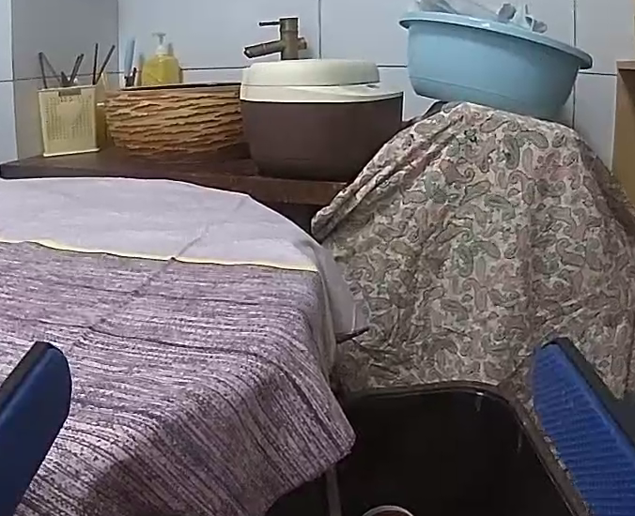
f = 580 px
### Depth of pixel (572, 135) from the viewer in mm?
Around 786 millimetres

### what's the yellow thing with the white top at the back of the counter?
a pump bottle

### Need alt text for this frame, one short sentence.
Blue gripper fingers over a black container, with cloth-covered objects and a cluttered counter behind.

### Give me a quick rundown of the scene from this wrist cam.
Looks like a washroom-type space with light tiled walls and a dark wooden counter holding a basin, a faucet and some containers. Cloths cover something on the left and a bulky shape on the right, with a light blue tub sitting on top of the right one. A black open container is at the bottom, between two blue gripper fingers.

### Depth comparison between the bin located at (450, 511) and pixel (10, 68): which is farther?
Pixel (10, 68)

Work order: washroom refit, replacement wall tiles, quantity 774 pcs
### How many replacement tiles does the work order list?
The work order lists 774 pcs of replacement wall tiles.

